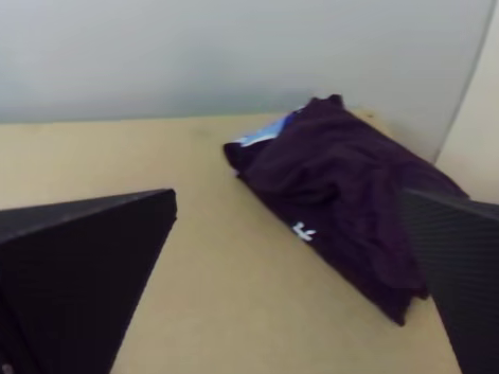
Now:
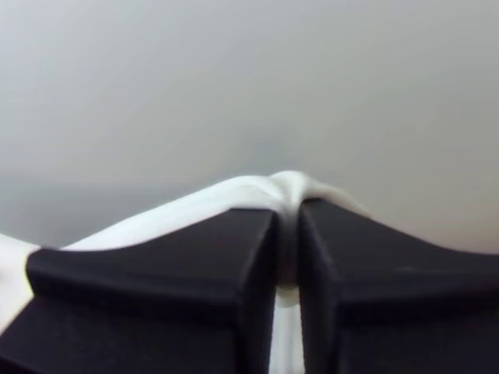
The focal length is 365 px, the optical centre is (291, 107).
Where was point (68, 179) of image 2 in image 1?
out of view
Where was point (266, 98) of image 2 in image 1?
out of view
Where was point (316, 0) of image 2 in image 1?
out of view
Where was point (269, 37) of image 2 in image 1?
out of view
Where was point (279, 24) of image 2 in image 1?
out of view
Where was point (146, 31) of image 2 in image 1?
out of view
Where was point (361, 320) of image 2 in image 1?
on the gripper
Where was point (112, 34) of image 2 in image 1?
out of view
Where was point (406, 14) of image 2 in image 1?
out of view
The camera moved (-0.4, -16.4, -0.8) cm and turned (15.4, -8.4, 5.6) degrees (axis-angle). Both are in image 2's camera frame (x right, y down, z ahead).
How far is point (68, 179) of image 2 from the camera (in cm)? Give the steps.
Same point in image 1: out of view, so can't triangulate
Estimated depth ≈ 51.4 cm
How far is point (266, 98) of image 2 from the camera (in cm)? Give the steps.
Same point in image 1: out of view, so can't triangulate
Estimated depth ≈ 52.6 cm
